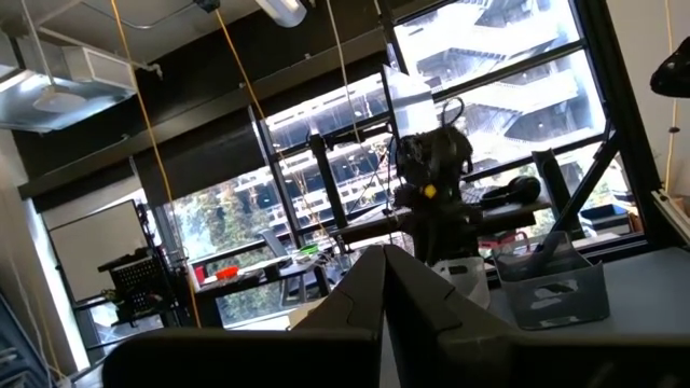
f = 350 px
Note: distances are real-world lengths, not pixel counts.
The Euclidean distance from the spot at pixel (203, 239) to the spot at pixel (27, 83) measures 1.95 meters.
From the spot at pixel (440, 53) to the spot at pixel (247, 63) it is 1.78 meters.
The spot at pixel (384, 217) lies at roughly 1.31 meters from the camera.
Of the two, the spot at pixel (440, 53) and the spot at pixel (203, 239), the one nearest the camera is the spot at pixel (440, 53).
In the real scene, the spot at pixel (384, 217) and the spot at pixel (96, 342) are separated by 3.79 meters, point to point.
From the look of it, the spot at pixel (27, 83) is 2.88 meters from the camera.
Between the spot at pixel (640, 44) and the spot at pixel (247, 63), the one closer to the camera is the spot at pixel (640, 44).
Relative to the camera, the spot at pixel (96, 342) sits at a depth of 3.54 meters.
